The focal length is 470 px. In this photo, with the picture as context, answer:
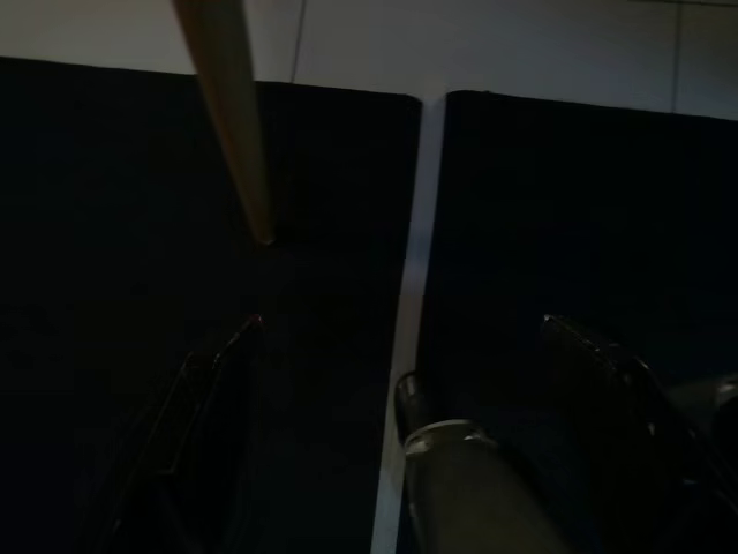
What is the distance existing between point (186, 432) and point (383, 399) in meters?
0.555

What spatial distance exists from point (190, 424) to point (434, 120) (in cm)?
65.5

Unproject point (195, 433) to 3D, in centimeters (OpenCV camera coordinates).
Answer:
(-3.0, 2.6, 7.6)

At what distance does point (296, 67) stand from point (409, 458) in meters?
0.577

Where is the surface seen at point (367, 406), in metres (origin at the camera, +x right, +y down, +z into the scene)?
(-0.013, 0.169, 0.610)

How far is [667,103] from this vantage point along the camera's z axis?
2.329 ft

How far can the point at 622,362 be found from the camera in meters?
0.082

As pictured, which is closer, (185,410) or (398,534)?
(185,410)

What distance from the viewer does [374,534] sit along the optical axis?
23.06 inches

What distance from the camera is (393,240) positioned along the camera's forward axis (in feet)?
2.118

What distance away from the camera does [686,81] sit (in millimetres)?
716

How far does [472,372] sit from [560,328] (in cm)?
53.0

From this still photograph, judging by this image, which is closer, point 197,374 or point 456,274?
point 197,374

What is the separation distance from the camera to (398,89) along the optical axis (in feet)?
2.246

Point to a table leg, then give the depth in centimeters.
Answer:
[232, 128], 38.1 centimeters

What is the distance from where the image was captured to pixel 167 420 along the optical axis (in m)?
0.074

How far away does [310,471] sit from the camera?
1.951ft
